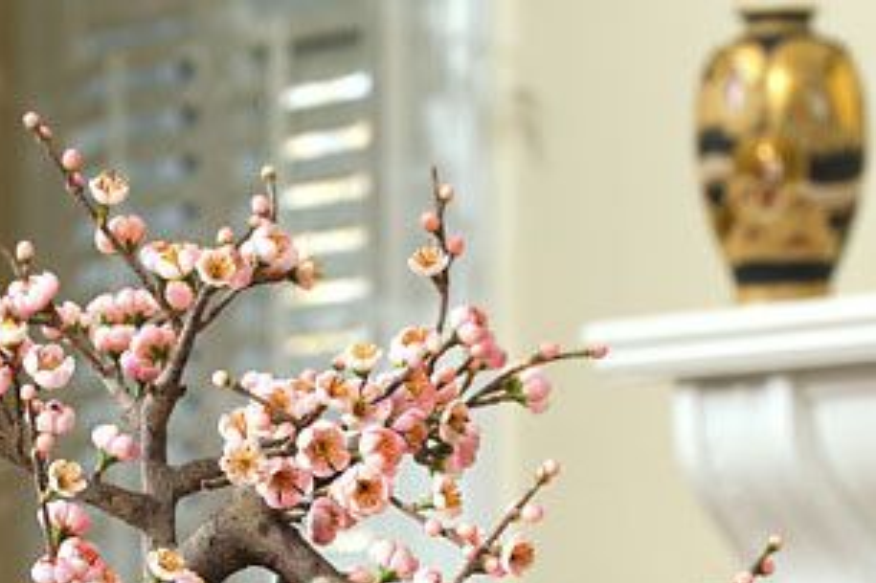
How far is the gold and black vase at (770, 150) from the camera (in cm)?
249.3
